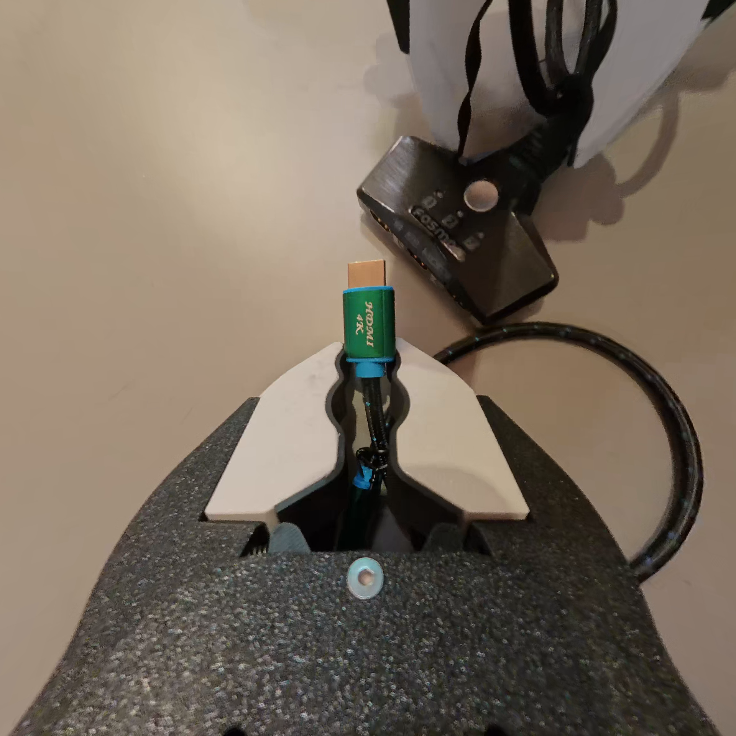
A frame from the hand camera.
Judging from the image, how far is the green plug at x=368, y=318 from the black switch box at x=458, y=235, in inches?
2.3 inches
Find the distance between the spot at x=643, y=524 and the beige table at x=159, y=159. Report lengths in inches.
11.6 inches
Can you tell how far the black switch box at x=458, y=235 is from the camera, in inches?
5.2 inches
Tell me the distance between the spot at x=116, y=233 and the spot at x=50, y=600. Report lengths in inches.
6.8 inches
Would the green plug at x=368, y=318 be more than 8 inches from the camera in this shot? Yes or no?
no
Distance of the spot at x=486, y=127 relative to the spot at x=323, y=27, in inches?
4.5 inches
